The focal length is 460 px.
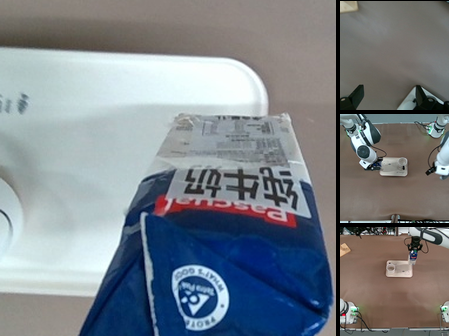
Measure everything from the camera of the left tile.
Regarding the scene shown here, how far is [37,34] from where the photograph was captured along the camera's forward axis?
1.215ft

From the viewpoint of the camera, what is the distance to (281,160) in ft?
0.64

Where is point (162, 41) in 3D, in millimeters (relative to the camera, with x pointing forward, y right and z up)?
(355, -3, 96)

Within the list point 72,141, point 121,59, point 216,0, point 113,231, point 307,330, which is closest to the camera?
point 307,330

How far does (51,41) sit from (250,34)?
15.2 cm

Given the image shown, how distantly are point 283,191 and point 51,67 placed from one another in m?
0.26

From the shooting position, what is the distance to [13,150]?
0.40 metres

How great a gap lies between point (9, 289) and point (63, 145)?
0.16 metres

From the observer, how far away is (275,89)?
1.157 ft

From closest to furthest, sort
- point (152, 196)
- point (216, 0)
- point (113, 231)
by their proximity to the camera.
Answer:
point (152, 196)
point (216, 0)
point (113, 231)

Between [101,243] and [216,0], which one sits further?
[101,243]

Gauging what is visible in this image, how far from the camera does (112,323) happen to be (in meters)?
0.11

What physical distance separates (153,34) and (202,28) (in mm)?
38

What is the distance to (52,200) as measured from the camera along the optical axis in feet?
1.36

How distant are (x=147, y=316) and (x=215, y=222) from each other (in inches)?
1.31

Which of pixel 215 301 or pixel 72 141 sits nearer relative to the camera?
pixel 215 301

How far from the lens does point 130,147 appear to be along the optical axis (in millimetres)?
385

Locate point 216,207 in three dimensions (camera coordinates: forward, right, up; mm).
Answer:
(141, 15, -12)

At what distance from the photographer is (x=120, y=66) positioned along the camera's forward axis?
363 millimetres

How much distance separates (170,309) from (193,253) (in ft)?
0.05

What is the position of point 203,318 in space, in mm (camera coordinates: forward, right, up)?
(114, 9, -38)

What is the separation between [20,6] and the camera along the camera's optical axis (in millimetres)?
364

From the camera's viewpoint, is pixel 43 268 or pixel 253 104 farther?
pixel 43 268
